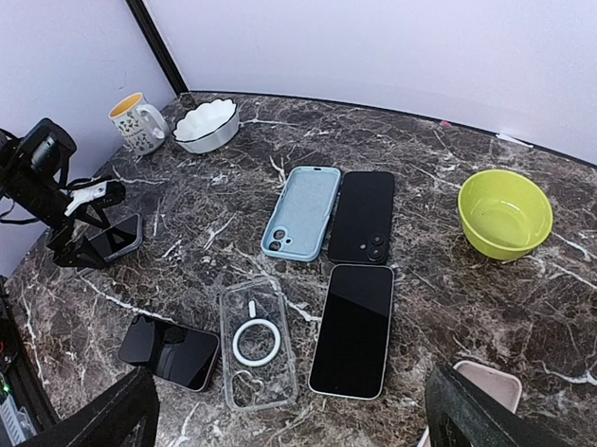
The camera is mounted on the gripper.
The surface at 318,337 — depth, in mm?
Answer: 316
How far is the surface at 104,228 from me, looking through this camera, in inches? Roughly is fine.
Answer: 20
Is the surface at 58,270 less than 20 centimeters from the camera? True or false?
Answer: False.
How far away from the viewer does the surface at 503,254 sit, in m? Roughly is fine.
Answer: 0.29
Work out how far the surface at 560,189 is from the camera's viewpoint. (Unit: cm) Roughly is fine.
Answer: 35
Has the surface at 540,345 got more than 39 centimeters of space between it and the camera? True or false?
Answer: False.
